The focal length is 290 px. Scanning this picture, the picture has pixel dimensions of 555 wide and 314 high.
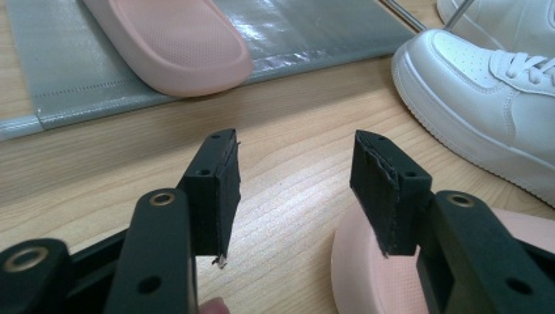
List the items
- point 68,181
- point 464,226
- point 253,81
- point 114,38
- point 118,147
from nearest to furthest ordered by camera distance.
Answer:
point 464,226 < point 68,181 < point 118,147 < point 114,38 < point 253,81

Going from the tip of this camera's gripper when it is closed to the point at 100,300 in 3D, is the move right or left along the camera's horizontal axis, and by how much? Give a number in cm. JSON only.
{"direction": "left", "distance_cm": 4.5}

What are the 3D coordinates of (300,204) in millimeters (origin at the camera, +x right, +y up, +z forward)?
(16, -32, 194)

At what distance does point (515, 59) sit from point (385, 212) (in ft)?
0.848

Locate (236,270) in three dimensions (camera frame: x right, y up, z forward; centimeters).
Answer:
(-2.3, -6.4, 16.0)

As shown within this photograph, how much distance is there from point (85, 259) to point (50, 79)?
19.0 cm

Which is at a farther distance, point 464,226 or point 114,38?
point 114,38

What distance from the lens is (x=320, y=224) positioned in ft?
0.621

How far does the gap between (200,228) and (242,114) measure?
155mm

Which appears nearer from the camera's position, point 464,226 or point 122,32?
point 464,226

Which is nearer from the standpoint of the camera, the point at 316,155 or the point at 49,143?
the point at 49,143

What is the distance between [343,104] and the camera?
0.268m

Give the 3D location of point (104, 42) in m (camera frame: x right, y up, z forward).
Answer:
(-0.141, 0.093, 0.229)

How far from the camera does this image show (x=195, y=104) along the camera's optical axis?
221 millimetres

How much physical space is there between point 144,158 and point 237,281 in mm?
97

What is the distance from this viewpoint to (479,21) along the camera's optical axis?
0.388 m

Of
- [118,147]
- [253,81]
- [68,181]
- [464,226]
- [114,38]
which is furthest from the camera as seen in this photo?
[253,81]

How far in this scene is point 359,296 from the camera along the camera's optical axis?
132mm

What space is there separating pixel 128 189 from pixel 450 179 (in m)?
0.252

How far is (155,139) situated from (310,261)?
130mm

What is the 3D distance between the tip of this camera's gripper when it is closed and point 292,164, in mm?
105

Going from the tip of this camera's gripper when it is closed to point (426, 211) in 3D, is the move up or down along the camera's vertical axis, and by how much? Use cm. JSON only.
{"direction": "down", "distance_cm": 2.0}

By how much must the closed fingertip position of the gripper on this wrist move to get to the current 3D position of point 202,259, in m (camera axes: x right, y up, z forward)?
(-0.047, -0.062, 0.050)

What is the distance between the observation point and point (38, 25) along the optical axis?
0.222 m

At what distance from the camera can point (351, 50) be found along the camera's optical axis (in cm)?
31.6

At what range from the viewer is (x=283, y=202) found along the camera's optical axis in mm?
192

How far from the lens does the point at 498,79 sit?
239 millimetres
